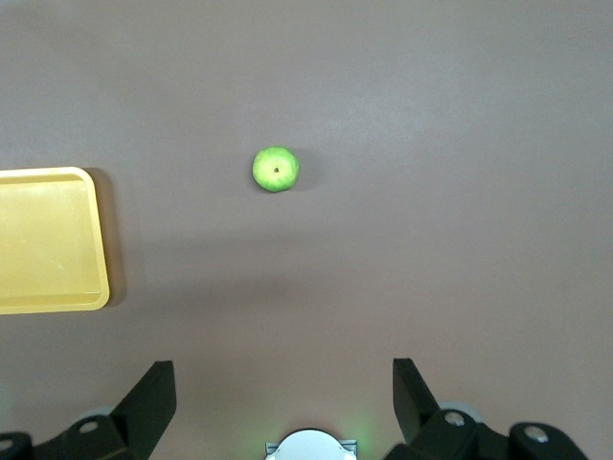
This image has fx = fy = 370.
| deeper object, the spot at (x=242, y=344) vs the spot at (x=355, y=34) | The spot at (x=242, y=344) |
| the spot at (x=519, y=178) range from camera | 0.66 m |
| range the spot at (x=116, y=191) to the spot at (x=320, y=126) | 0.39 m |
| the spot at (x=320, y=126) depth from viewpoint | 0.65 m |
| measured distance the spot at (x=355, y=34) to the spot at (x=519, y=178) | 0.38 m |
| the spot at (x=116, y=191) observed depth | 0.68 m |
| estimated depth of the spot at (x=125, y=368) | 0.74 m |
